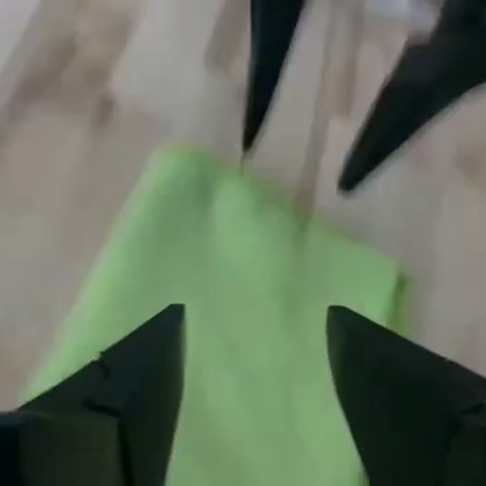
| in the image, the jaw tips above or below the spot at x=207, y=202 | below |
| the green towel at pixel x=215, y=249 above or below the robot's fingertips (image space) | above |
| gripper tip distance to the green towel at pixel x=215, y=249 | 4 inches |
